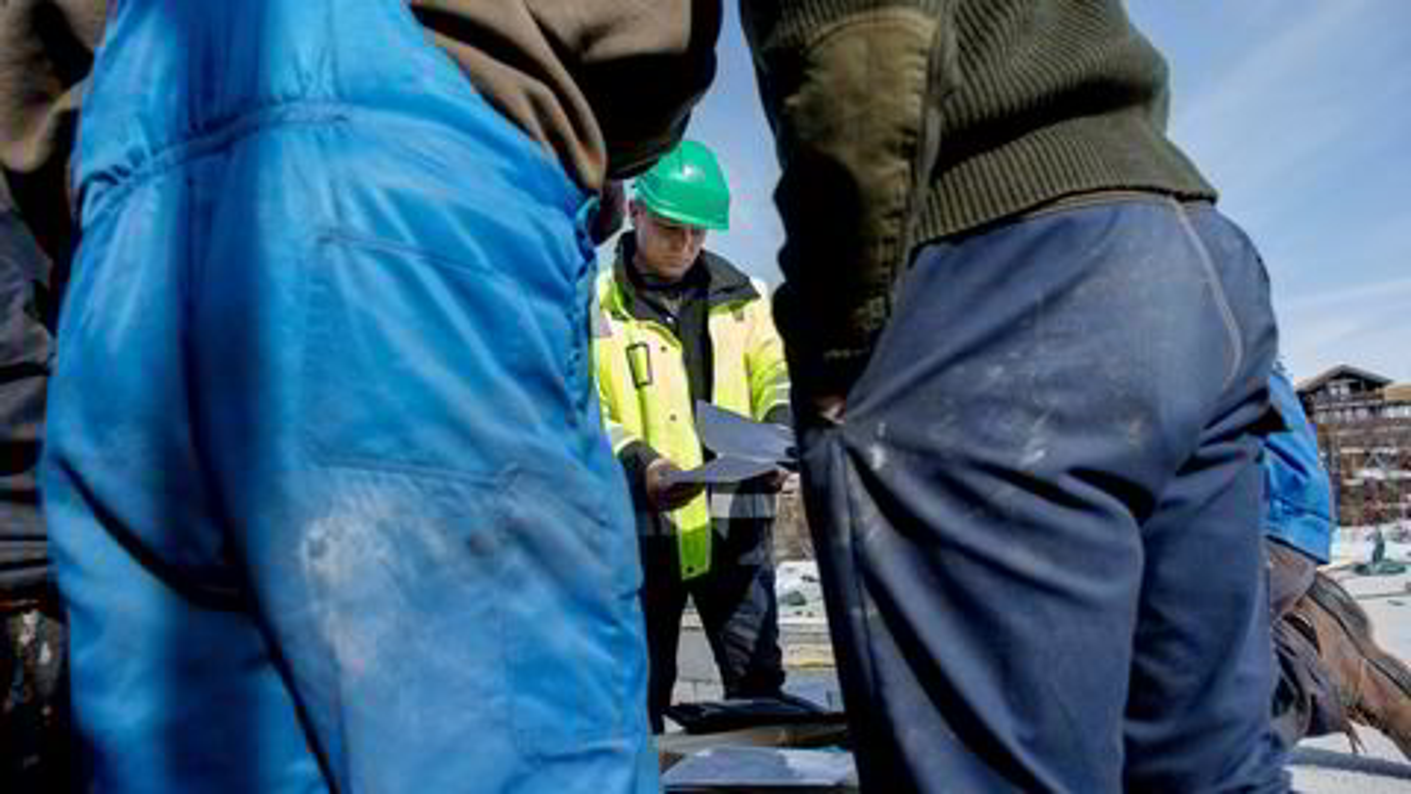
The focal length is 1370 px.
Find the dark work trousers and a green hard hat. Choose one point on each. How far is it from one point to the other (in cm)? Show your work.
Dark work trousers: at (718, 613), depth ~ 355.8 cm
Green hard hat: at (686, 189), depth ~ 375.8 cm
Offset in the image plane ~ 113.2 cm
Depth offset = 375.8 - 355.8 = 20.0 cm
Distance = sqrt(offset in the image plane**2 + depth offset**2) = sqrt(113.2**2 + 20.0**2) = 115.0 cm
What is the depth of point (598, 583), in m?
1.65
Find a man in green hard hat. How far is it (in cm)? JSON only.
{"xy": [654, 430], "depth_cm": 364.4}
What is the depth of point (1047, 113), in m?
1.83
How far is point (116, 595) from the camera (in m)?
1.64
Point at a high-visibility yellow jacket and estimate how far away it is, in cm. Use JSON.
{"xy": [668, 392], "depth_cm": 365.4}
